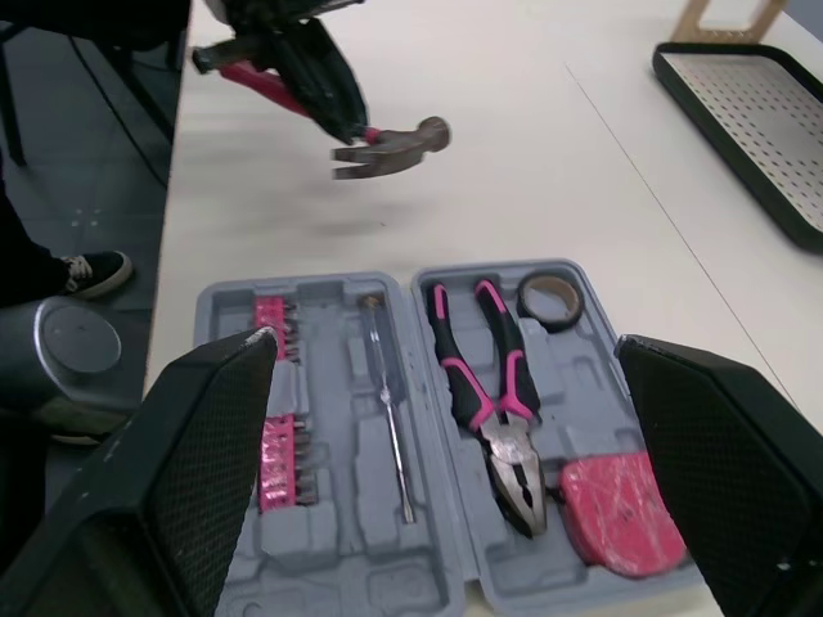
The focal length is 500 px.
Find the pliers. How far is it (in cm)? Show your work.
Pixel: (502, 423)
Edge pixels: (454, 417), (537, 395)
Span in the image = √((537 − 454)² + (417 − 395)²) = 86 px
True span ≈ 5.0 cm
Depth = focal length × true span ÷ span in the image = 500 × 5.0 ÷ 86 = 29.1 cm
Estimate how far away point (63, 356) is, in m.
0.345
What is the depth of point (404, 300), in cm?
31.6
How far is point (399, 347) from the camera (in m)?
0.294
